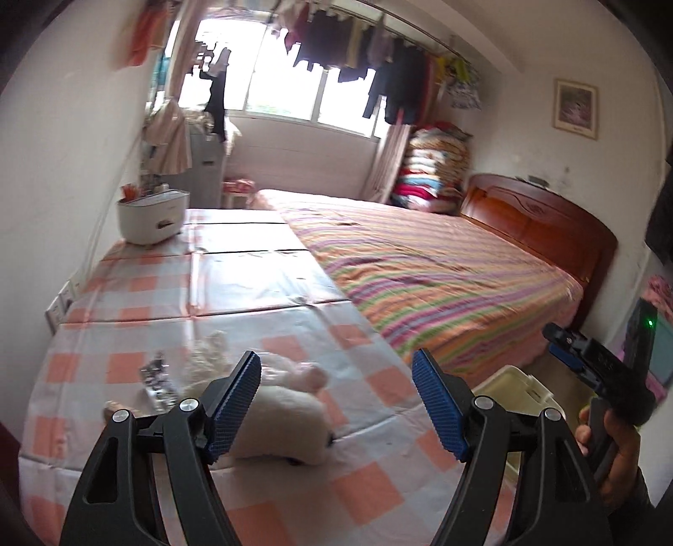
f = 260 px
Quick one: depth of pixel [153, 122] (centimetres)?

102

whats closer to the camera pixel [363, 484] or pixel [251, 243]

pixel [363, 484]

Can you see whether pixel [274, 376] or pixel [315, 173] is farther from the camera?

pixel [315, 173]

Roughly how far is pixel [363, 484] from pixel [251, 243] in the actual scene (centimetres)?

62

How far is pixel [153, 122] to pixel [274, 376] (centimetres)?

168

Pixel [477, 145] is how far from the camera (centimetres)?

227

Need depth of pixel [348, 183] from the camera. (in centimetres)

291

